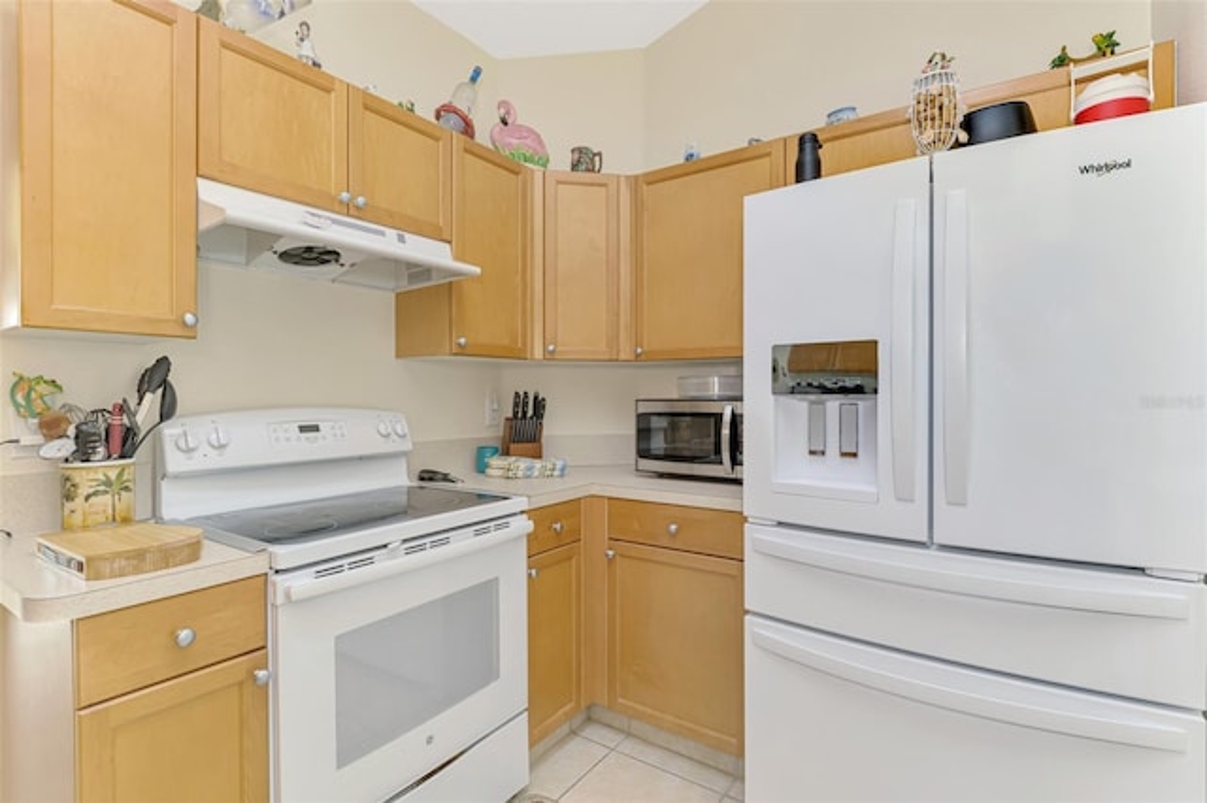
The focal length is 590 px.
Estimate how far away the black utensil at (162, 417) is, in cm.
152.5
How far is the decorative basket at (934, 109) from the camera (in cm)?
143.5
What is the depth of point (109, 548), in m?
1.102
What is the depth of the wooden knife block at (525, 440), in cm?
253.1
